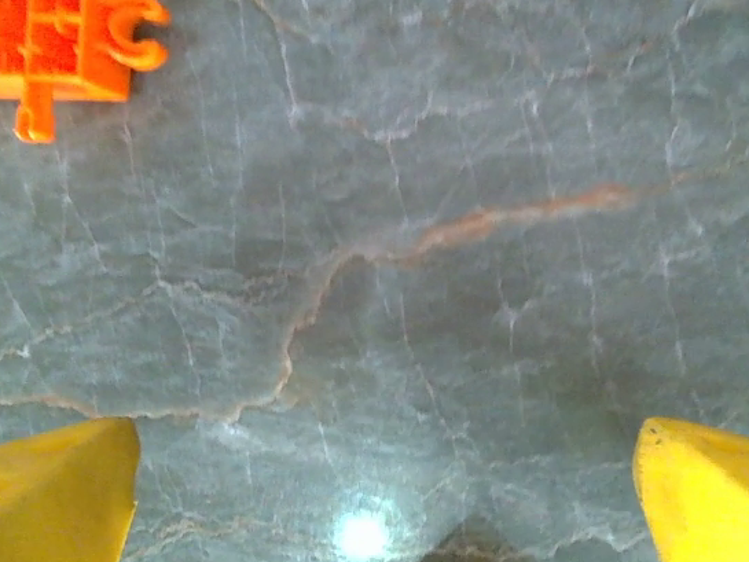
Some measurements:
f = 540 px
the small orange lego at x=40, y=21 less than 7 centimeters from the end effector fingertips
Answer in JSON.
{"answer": false}
